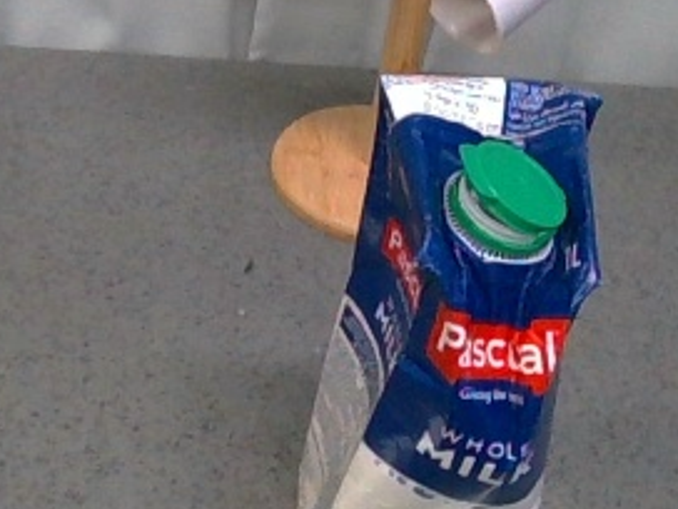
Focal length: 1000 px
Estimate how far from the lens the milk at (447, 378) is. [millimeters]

Looks like 279 millimeters.

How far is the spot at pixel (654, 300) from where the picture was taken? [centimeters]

Depth: 55.8 centimeters.

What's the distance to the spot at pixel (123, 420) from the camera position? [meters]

0.438 meters.

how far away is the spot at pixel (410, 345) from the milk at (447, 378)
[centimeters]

Best guess: 1.4 centimeters.

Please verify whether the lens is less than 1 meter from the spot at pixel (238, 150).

yes

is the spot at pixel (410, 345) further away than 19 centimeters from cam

yes

